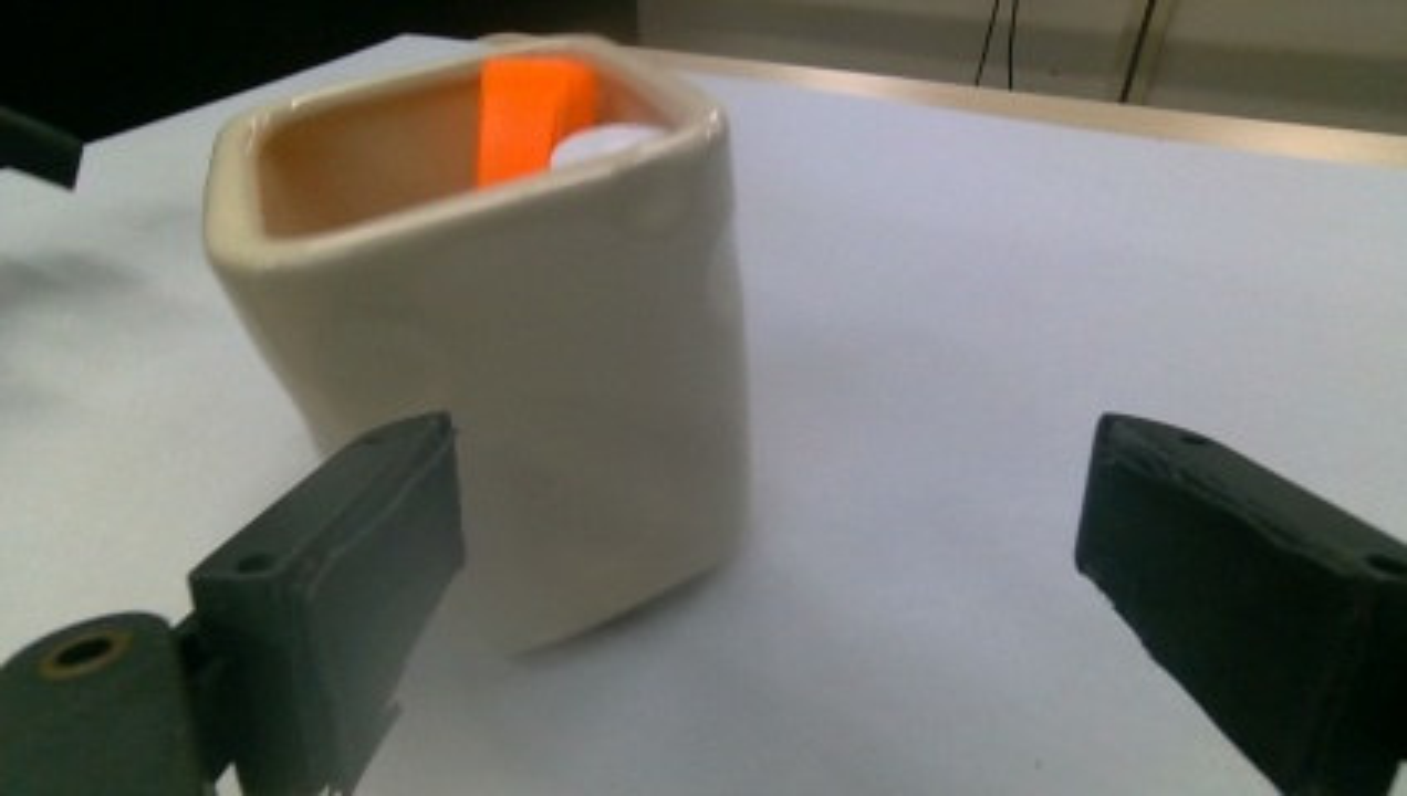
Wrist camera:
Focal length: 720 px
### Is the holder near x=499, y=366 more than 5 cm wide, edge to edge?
Yes

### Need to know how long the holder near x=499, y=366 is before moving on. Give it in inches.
About 5.0 in.

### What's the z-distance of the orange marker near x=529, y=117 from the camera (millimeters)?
I'd estimate 147 mm.

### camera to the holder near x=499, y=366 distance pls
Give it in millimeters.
About 113 mm from the camera.

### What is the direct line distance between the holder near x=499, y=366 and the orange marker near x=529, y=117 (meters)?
They're about 0.063 m apart.

